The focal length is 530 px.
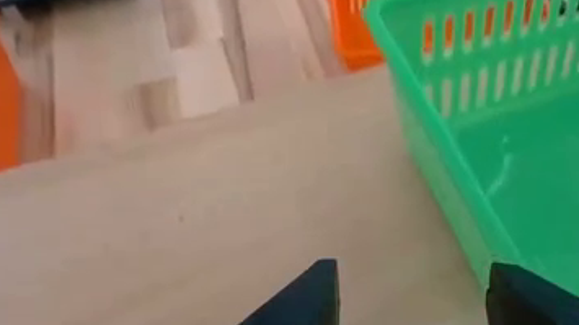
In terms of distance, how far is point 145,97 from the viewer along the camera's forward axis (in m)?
0.44

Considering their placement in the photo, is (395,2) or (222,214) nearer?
(395,2)

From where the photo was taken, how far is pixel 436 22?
0.542 feet

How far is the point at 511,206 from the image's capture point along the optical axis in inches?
6.95

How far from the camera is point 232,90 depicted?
42.7 cm

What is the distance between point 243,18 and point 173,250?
1.062 feet

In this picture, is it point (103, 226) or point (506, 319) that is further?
point (103, 226)

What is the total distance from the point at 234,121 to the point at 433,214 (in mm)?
87

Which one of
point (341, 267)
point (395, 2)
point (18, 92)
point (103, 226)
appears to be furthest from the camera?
point (18, 92)

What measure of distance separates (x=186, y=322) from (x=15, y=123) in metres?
0.31

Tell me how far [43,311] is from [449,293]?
0.13 m

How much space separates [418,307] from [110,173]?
0.406ft

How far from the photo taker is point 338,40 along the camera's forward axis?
39.3 centimetres

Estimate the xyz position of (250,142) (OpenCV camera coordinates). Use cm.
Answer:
(-1.4, -0.7, 21.0)

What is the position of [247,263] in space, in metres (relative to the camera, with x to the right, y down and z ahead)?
(-0.014, 0.034, 0.182)

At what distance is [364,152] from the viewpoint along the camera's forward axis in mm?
201

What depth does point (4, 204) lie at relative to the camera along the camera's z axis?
0.679 feet

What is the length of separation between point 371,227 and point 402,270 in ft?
0.06

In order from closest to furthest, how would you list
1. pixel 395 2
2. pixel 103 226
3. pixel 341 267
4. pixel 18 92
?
pixel 395 2 → pixel 341 267 → pixel 103 226 → pixel 18 92

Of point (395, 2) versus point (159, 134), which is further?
point (159, 134)

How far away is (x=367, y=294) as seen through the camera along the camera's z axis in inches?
6.68

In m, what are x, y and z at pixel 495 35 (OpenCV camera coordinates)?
(0.070, -0.044, 0.174)

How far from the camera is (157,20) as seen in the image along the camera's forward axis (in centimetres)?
48.5
